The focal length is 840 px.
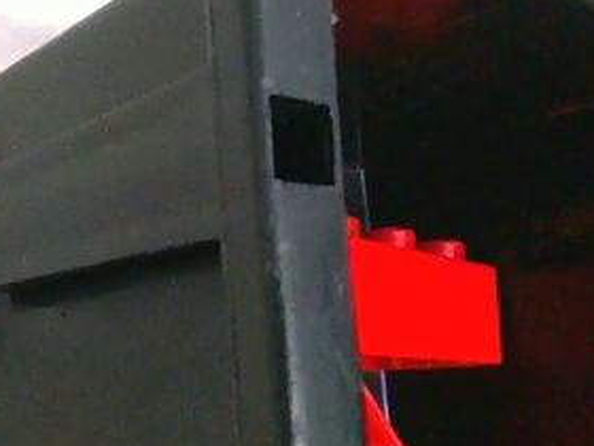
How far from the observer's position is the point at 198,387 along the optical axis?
77 mm

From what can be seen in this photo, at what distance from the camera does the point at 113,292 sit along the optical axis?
87 millimetres

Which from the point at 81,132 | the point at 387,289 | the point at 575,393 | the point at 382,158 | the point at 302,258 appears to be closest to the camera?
the point at 302,258

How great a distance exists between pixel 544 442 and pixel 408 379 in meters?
0.030

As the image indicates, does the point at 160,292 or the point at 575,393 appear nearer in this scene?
the point at 160,292

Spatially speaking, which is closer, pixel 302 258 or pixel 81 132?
pixel 302 258

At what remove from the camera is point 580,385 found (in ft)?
0.525

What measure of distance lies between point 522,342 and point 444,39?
0.233ft

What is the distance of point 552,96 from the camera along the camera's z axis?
0.152m

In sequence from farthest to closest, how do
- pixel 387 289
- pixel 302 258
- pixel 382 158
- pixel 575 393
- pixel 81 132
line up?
pixel 382 158, pixel 575 393, pixel 387 289, pixel 81 132, pixel 302 258

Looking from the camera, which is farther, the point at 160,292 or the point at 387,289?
the point at 387,289

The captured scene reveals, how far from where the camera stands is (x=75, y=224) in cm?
8.5

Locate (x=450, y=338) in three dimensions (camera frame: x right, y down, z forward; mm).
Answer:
(26, 20, 145)

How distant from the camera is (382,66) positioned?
13.0 cm

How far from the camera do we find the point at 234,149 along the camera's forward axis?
6.6 centimetres

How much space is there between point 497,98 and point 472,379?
0.058m

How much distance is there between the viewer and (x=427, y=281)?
142 mm

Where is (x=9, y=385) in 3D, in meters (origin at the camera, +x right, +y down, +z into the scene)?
(-0.038, 0.022, 0.107)

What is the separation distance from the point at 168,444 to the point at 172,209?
2.3cm

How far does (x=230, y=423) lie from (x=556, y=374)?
105 millimetres

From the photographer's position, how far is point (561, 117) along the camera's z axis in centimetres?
16.2

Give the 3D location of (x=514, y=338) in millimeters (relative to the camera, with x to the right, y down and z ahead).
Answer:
(42, 23, 168)

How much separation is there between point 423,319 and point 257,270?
8.0cm
